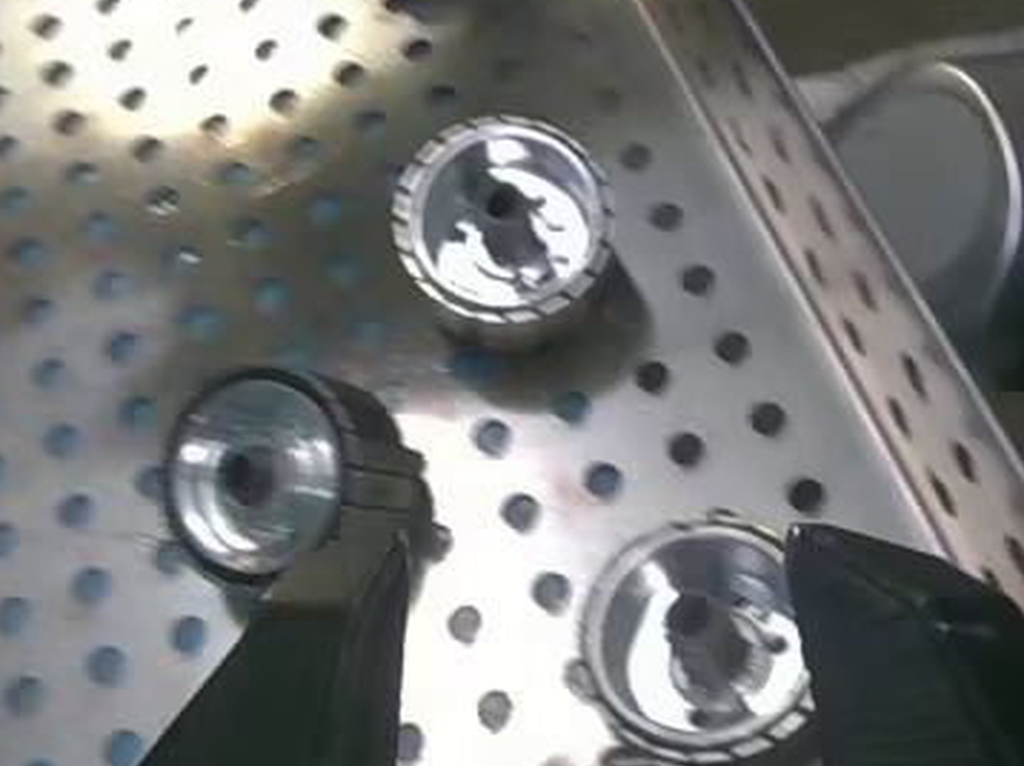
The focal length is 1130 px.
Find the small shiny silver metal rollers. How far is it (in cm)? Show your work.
Location: (702, 644)
Edges: (665, 526), (714, 758)
Apparent span = sqrt((714 - 665)^2 + (758 - 526)^2) = 237 px
True span: about 3.6 cm
Distance = focal length * true span / apparent span = 1130 * 3.6 / 237 = 17.2 cm
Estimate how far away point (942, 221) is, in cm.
30.7
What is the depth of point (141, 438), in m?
0.209
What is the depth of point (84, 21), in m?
0.256
